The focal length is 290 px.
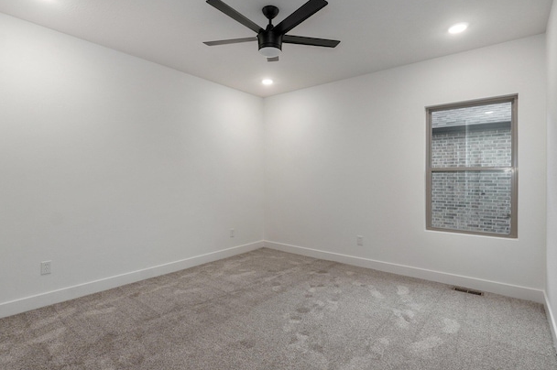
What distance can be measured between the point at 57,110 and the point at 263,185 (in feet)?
10.6

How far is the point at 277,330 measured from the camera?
2.43 m

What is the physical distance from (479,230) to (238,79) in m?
3.74

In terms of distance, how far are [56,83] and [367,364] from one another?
3765 mm

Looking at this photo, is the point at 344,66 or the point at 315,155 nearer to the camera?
the point at 344,66

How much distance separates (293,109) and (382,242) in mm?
2548

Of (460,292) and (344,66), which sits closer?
(460,292)

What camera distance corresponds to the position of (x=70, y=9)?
2563 mm

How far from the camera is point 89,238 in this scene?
3182 millimetres

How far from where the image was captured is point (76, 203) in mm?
3092

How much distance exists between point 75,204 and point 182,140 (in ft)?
5.03

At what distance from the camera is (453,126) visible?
3609 mm

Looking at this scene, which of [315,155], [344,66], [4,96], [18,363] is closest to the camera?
[18,363]

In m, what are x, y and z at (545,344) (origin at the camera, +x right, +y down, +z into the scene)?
(2.02, 1.21, 2.23)

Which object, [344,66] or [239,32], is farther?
[344,66]

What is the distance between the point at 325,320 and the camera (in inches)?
102

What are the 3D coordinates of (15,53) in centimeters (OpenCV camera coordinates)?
(-245, -122, 272)

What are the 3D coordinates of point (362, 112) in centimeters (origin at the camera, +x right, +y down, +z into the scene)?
(120, -104, 419)

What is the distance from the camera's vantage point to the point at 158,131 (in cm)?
380

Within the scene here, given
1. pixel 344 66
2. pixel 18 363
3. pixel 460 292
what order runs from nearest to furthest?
pixel 18 363 < pixel 460 292 < pixel 344 66

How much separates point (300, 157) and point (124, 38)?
9.53ft

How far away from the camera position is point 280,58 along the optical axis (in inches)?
140

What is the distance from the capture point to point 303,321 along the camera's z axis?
2.59 m
